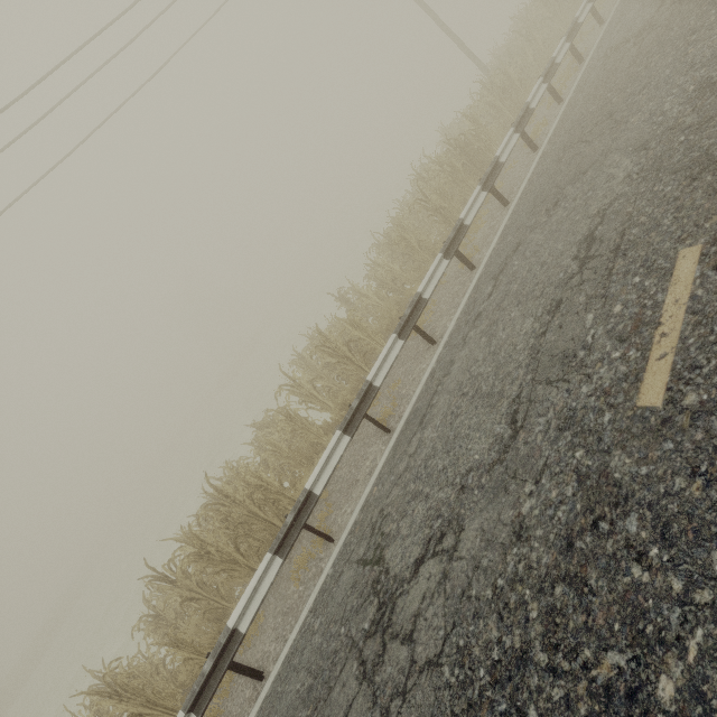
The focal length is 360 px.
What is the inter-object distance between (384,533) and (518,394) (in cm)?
242

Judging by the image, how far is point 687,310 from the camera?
121 inches

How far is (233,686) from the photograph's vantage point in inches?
225

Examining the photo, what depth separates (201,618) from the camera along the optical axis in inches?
291

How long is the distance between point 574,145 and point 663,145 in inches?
105

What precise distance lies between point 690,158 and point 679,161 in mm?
122

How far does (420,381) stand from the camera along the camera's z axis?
6.44 meters

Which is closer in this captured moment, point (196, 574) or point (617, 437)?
point (617, 437)

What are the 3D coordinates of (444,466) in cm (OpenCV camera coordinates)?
(106, 134, 443)

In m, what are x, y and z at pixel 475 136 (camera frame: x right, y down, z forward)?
(3.49, -6.62, 10.67)

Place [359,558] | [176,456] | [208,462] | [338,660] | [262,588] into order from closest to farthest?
[338,660] < [359,558] < [262,588] < [208,462] < [176,456]

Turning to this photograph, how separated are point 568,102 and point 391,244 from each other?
5.46 meters

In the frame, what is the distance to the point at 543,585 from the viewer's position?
2693mm

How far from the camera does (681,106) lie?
15.9ft

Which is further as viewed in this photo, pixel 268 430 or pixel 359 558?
pixel 268 430

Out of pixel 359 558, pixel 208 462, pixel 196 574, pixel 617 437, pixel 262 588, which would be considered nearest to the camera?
pixel 617 437

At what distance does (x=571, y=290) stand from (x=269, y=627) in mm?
6825

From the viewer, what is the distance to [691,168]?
401 cm

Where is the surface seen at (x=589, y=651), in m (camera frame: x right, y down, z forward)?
(1.45, 1.84, 2.25)

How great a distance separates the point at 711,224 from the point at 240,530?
8.13m

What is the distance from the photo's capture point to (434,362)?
6.41 metres

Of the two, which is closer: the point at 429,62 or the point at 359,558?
the point at 359,558

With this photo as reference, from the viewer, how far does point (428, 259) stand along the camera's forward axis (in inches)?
390
